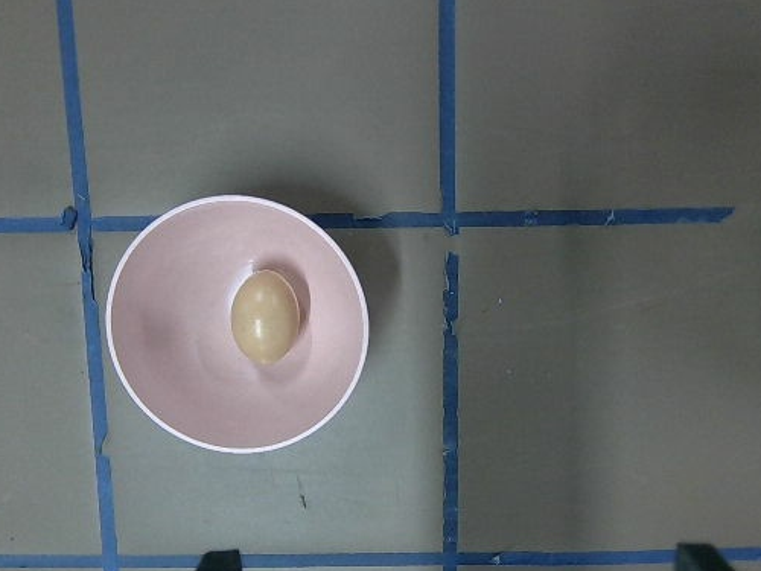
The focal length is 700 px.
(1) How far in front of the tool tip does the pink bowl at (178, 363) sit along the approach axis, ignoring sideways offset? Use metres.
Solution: approx. 0.289 metres
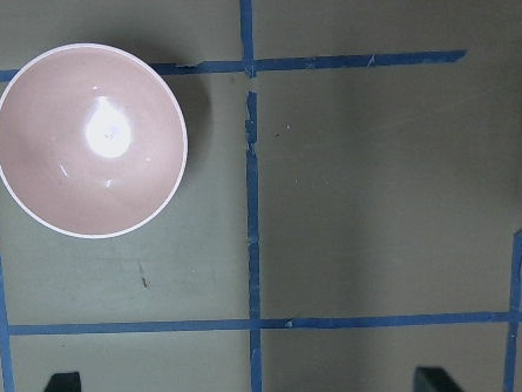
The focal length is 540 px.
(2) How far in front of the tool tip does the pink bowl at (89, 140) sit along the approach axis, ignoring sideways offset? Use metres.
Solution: approx. 0.325 metres
